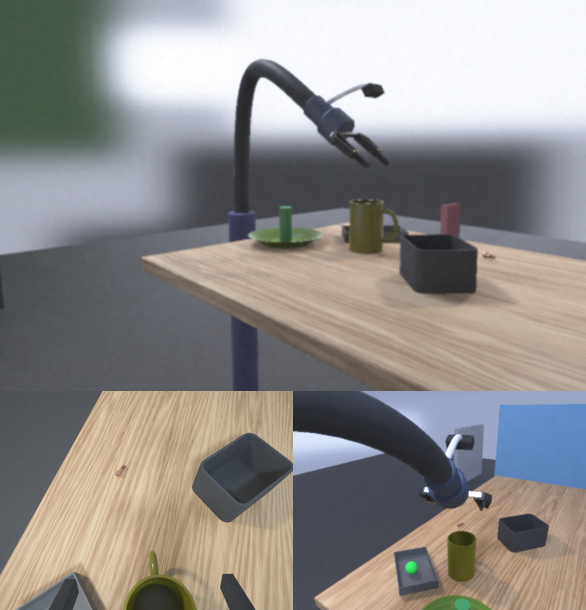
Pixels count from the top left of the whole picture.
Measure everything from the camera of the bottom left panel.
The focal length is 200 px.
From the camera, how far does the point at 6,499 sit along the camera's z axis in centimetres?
129.4

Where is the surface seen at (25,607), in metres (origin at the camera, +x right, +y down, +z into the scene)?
(-0.181, 0.160, 0.296)

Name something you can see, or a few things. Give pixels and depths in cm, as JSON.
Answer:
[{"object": "bolt", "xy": [120, 471], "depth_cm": 41.0}, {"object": "bin", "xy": [239, 476], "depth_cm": 40.9}, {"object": "mug", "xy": [159, 592], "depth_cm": 31.3}]

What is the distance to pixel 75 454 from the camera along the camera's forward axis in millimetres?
443

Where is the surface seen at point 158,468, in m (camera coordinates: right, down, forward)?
(0.026, -0.068, 0.423)

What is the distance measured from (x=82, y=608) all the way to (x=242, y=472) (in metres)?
0.39

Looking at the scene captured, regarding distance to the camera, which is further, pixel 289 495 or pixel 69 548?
pixel 289 495

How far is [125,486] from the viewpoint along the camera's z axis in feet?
1.33

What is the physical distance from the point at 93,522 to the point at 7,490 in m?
1.27

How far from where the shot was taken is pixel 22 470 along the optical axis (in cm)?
139.4

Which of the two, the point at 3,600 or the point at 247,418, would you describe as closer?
the point at 3,600

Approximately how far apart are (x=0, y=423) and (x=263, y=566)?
2.01 m

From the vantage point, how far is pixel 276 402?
0.51 metres

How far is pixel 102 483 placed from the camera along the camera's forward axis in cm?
40.9

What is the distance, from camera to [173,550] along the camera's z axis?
34.6cm

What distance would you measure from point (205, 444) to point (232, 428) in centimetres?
8.6

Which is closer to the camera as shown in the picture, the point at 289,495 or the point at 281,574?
the point at 281,574

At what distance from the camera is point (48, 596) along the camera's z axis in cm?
31.4
